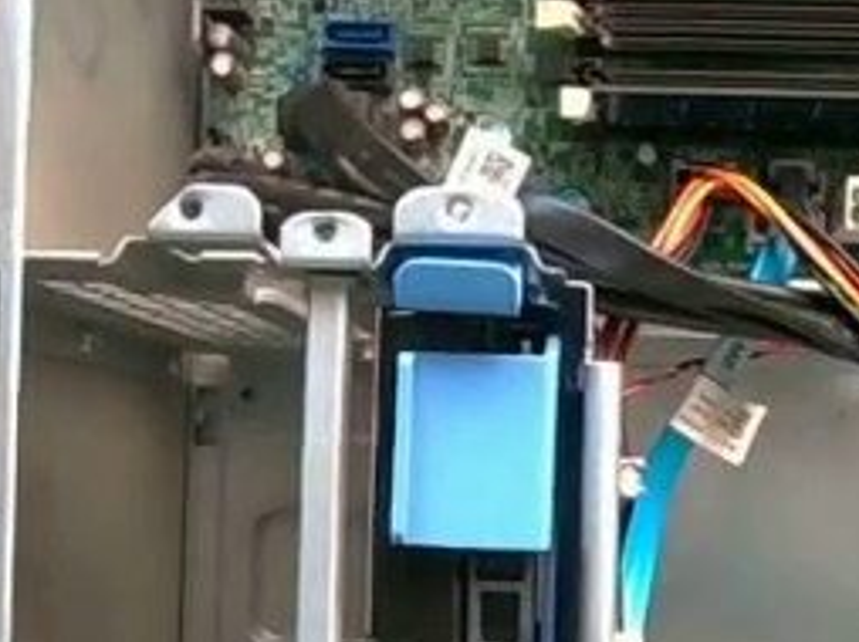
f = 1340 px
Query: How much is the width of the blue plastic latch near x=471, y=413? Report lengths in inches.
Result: About 0.8 inches across.
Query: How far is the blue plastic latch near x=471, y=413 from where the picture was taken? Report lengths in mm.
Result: That's 179 millimeters.
